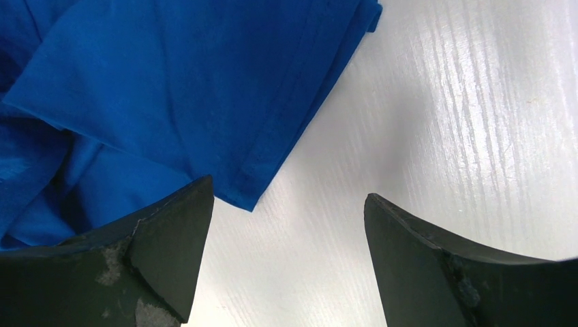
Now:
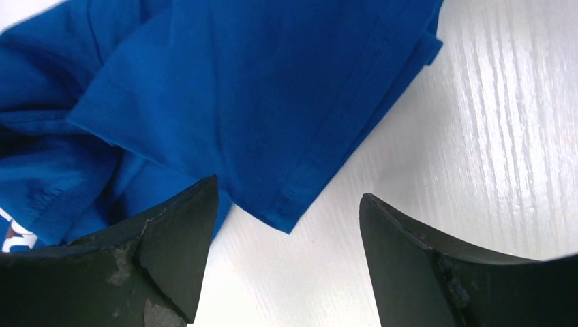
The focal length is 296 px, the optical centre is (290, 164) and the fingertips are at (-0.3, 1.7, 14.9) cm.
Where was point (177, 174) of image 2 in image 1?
[133, 156]
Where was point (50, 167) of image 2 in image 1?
out of view
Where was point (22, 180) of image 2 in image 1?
out of view
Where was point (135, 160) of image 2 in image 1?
[87, 145]
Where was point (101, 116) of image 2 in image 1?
[42, 96]
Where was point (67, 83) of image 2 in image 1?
[2, 64]
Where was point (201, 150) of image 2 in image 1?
[155, 130]
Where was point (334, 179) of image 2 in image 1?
[296, 154]
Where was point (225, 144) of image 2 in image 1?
[179, 123]
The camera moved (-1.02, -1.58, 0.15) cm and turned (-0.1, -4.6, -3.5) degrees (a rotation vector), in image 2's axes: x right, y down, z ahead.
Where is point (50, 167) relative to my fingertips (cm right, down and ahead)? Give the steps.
Match in image 1: out of view, so can't triangulate
Depth ≈ 15.6 cm
Right of the camera ≈ -12.9 cm
Down from the camera ≈ 0.1 cm
From the fingertips = (right, down, depth) - fingertips = (-12.9, 0.1, 15.6) - (-0.3, 1.7, 14.9) = (-12.6, -1.6, 0.7) cm
Between the fingers? no
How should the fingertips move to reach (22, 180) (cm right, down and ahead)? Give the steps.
Match in image 1: out of view, so can't triangulate
Depth ≈ 15.5 cm
Right of the camera ≈ -14.2 cm
Down from the camera ≈ 0.9 cm
From the fingertips = (right, down, depth) - fingertips = (-14.2, 0.9, 15.5) - (-0.3, 1.7, 14.9) = (-13.9, -0.8, 0.6) cm
Between the fingers? no
